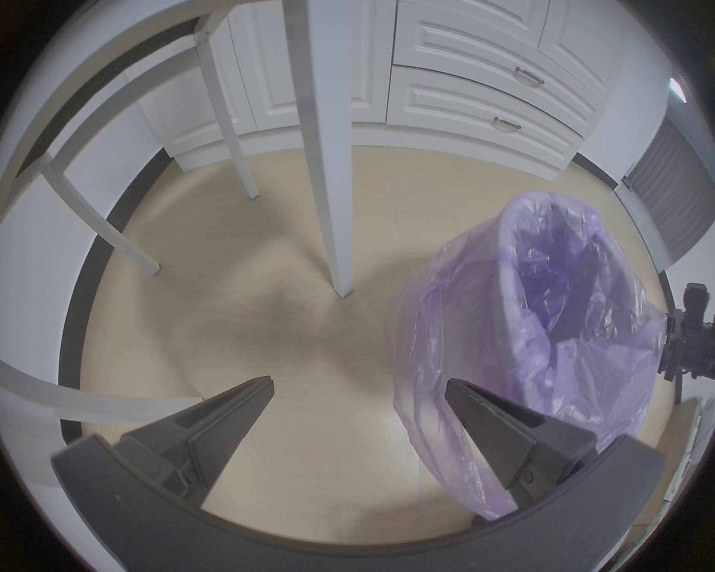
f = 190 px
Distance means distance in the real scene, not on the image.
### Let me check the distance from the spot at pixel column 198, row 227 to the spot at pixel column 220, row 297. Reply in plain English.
I get 9.8 inches.

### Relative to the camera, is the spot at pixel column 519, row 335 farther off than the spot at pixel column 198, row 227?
no

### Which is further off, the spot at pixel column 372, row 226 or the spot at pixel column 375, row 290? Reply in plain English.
That would be the spot at pixel column 372, row 226.

